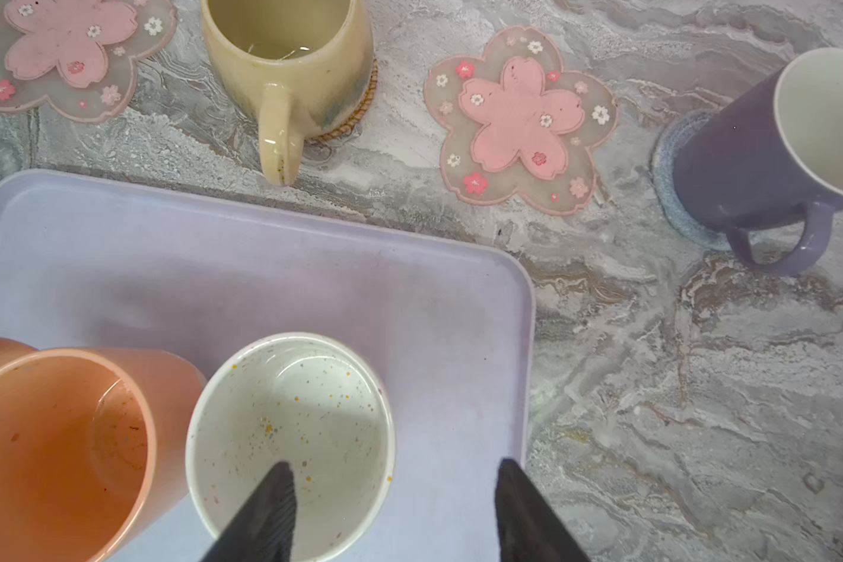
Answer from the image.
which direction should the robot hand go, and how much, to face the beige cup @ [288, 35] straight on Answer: Left: 2.8 in and up: 3.7 in
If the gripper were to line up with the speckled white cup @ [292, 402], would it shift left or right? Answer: Left
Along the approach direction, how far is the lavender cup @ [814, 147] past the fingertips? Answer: 8.4 in
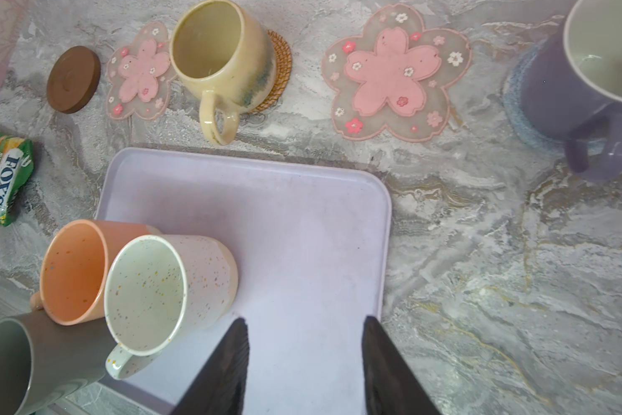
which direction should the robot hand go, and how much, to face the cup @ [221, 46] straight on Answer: Left: 3.7 in and up: 2.6 in
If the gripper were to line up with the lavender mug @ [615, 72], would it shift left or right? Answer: Right
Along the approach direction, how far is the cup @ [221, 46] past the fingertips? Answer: 11.1 in
